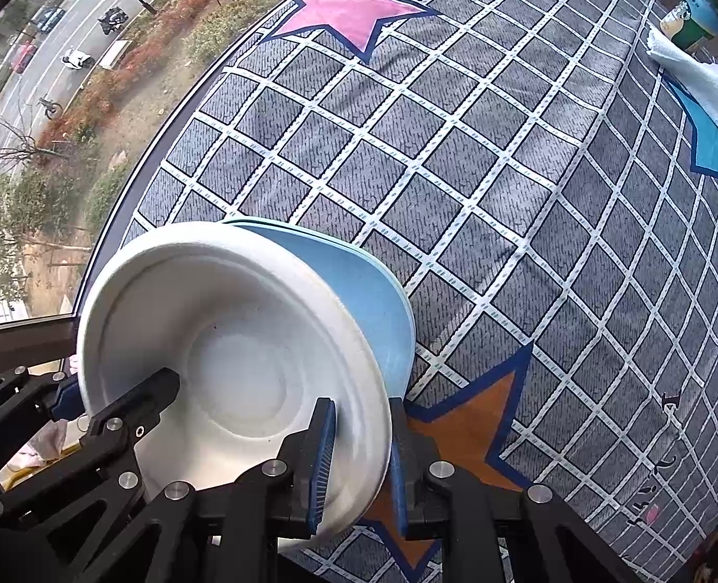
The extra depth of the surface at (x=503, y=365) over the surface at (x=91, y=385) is 7 centimetres.
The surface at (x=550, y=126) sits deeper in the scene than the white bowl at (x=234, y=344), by 2 centimetres.
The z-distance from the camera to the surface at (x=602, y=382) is 16 centimetres.
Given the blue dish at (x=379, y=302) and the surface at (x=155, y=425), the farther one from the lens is the blue dish at (x=379, y=302).
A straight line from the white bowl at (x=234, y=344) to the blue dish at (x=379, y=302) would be 7 centimetres long.
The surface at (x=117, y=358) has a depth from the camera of 11 centimetres.
